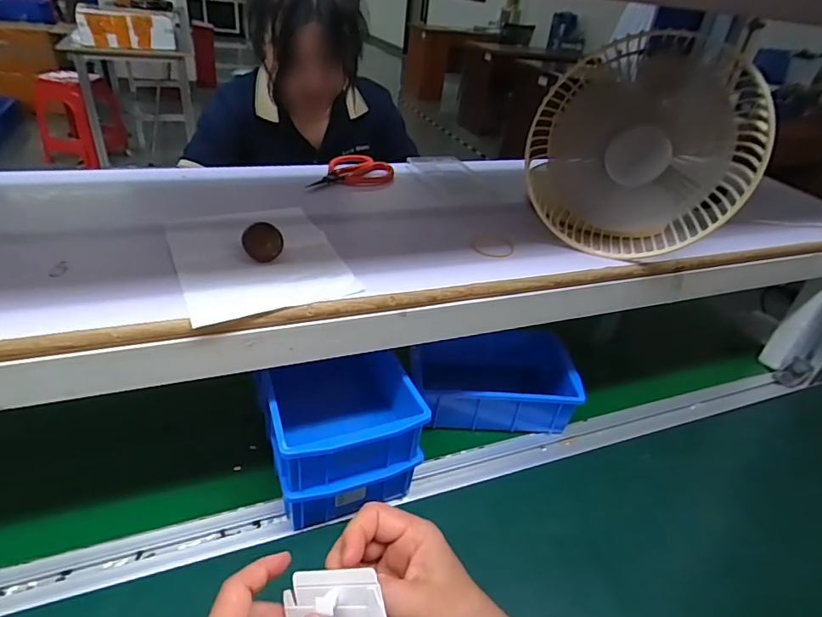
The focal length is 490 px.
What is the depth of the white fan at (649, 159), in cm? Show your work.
Edges: (525, 146), (774, 146)
True size ≈ 24.0 cm
Size in the image = 774 - 525 = 249 px
Distance = focal length * true size / size in the image = 490 * 24.0 / 249 = 47.2 cm
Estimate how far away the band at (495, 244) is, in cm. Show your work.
Edges: (471, 242), (514, 248)
True size ≈ 4.3 cm
Size in the image = sqrt((514 - 471)^2 + (248 - 242)^2) = 43 px
Distance = focal length * true size / size in the image = 490 * 4.3 / 43 = 49.0 cm
